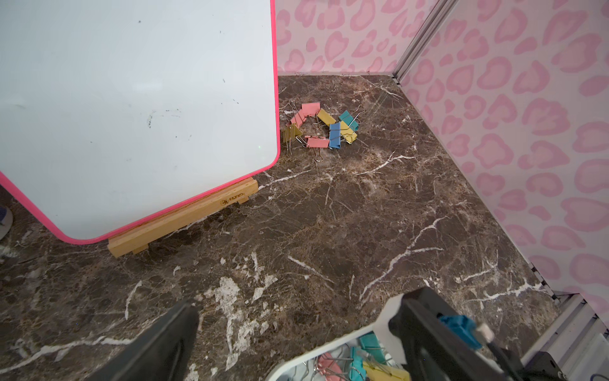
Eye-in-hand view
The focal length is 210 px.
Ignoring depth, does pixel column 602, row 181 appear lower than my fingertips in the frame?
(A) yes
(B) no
(B) no
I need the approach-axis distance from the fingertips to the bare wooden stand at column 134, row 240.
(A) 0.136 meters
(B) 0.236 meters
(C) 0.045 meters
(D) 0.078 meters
(A) 0.136 meters
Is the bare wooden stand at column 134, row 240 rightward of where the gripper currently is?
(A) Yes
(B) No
(B) No
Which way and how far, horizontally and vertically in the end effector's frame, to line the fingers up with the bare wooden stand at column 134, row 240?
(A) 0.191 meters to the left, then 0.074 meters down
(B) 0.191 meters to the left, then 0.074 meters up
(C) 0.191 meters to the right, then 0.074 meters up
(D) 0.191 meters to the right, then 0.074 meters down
(A) 0.191 meters to the left, then 0.074 meters down
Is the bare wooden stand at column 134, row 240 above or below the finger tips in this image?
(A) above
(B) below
(A) above
